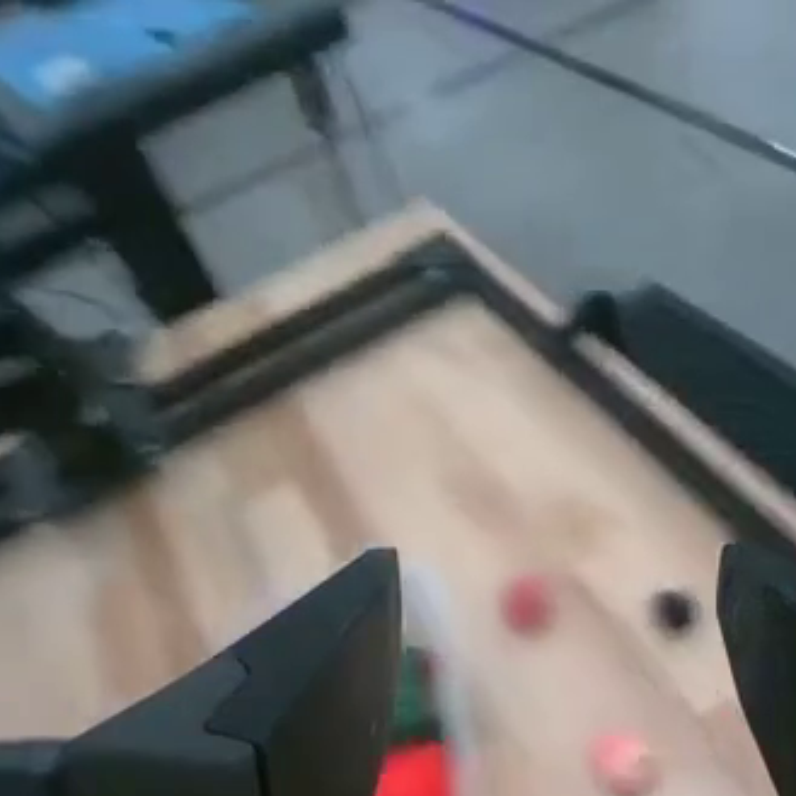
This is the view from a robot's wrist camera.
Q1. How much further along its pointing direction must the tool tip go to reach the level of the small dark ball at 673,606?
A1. 31 cm

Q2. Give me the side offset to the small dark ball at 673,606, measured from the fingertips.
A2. 10 cm right

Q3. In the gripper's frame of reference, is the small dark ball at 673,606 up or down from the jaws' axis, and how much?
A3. 21 cm down

